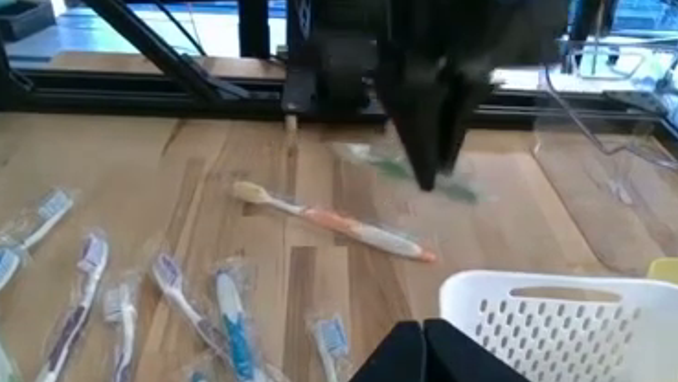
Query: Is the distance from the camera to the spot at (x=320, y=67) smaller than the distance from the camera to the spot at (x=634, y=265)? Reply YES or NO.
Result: NO
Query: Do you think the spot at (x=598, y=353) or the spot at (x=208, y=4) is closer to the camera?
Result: spot at (x=598, y=353)
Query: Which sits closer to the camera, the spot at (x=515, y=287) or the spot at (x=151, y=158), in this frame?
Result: spot at (x=515, y=287)
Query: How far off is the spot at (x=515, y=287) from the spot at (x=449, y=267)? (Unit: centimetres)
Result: 14
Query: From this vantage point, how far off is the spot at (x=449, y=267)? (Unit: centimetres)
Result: 46
